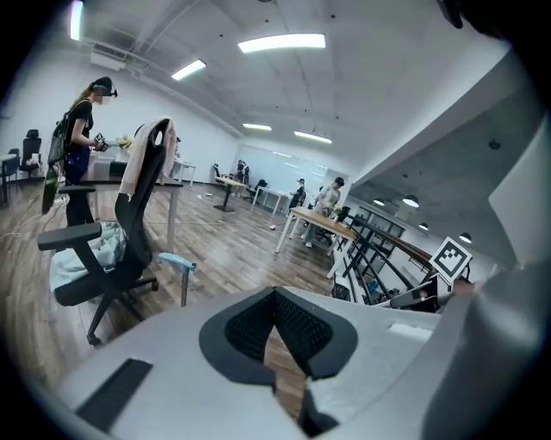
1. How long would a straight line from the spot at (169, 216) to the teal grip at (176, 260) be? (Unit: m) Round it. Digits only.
1.0
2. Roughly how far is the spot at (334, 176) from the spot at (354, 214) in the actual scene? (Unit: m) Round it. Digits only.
3.1
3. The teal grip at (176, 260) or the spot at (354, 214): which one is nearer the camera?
teal grip at (176, 260)
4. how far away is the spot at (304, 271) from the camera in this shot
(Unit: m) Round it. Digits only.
1.8
